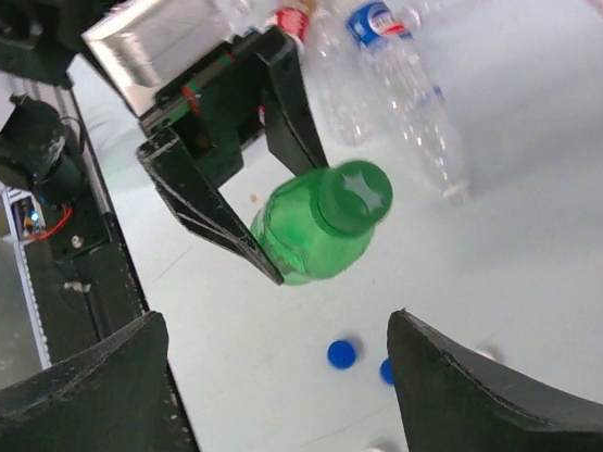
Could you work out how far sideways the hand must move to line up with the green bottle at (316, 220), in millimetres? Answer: The lateral offset of the green bottle at (316, 220) from the gripper fingertips is 18 millimetres to the right.
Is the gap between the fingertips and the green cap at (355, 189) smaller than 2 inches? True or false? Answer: False
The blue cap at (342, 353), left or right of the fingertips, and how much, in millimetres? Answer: The left/right displacement of the blue cap at (342, 353) relative to the tool tip is 69 millimetres to the right.
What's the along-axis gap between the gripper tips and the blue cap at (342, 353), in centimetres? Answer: Counting only the direction the gripper points, the blue cap at (342, 353) is ahead of the jaw tips by 15.7 centimetres.
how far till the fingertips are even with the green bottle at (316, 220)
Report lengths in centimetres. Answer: The approach-axis offset between the TCP and the green bottle at (316, 220) is 6.7 centimetres.
